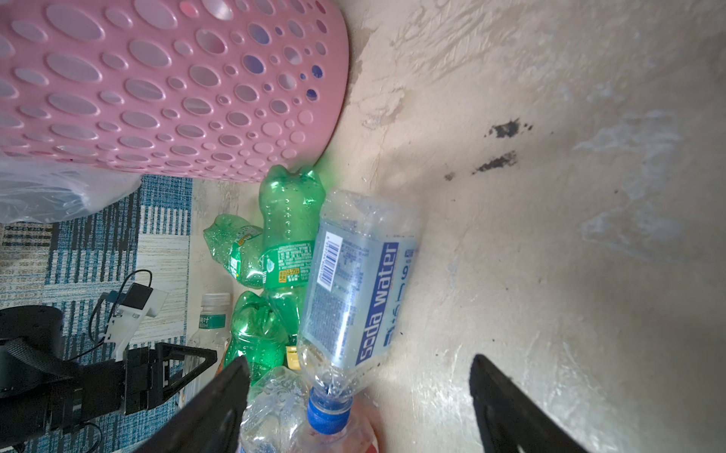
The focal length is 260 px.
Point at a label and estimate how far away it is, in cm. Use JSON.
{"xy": [288, 260], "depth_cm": 20.5}
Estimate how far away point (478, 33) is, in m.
0.16
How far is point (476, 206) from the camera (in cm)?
15.5
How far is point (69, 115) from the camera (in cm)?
14.3
